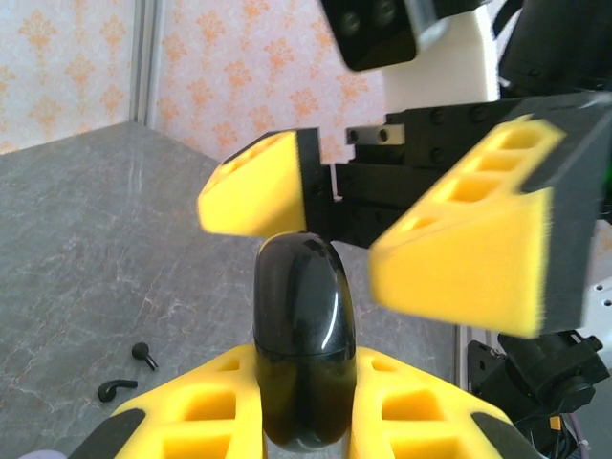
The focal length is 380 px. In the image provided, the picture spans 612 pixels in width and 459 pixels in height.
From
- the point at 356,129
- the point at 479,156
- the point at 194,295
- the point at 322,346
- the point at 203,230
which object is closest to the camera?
the point at 322,346

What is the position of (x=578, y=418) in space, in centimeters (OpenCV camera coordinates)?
(34.9, 23.7, 47.0)

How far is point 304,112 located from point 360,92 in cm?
11.1

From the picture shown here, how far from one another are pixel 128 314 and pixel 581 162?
0.41m

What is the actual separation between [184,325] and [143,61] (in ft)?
1.89

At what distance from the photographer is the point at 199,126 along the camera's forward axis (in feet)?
2.58

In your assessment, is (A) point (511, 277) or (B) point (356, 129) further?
(B) point (356, 129)

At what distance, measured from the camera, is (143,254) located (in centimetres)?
47.7

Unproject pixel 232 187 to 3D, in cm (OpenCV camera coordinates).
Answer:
(-3.0, -1.9, 16.6)

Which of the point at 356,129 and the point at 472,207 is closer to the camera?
the point at 472,207

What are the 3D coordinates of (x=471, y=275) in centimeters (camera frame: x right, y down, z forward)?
(3.7, 1.0, 8.1)

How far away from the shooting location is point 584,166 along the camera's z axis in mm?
84

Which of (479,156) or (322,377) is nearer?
(322,377)

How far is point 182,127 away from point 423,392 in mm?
823

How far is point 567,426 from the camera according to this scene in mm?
448

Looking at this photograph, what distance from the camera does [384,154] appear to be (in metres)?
0.19

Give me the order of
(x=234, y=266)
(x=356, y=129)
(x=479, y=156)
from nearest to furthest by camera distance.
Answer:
(x=479, y=156), (x=356, y=129), (x=234, y=266)

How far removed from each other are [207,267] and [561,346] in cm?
40.1

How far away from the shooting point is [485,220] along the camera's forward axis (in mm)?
77

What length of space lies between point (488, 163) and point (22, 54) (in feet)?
2.25

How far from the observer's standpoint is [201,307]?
43.8cm

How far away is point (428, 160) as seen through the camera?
0.506ft

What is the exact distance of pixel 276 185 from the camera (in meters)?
0.18
